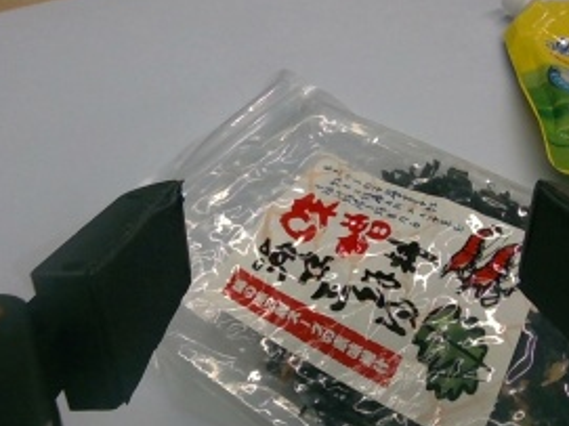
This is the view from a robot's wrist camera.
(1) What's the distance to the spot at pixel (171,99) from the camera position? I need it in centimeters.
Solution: 31.1 cm
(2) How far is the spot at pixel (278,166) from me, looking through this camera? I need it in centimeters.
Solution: 26.5 cm
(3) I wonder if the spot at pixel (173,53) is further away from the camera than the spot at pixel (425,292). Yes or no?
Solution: Yes
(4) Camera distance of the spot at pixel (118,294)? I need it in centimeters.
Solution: 7.8 cm
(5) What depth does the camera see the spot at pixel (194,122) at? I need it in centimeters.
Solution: 29.5 cm
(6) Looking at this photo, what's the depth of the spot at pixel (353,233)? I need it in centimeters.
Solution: 20.8 cm
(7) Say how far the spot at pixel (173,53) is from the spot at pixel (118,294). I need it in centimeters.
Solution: 30.1 cm
